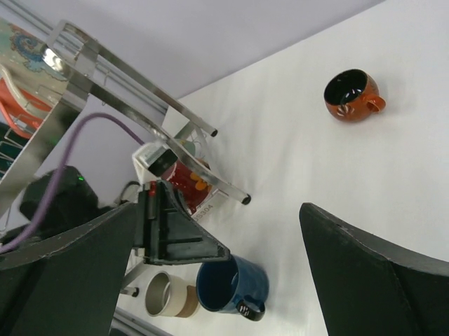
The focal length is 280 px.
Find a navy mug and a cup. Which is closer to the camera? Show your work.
Navy mug: at (242, 278), depth: about 39.6 cm
Cup: at (353, 87), depth: about 47.5 cm
Compare the depths: 39.6 < 47.5
Answer: navy mug
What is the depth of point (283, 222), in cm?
48.2
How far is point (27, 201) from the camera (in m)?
0.30
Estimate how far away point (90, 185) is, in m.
0.85
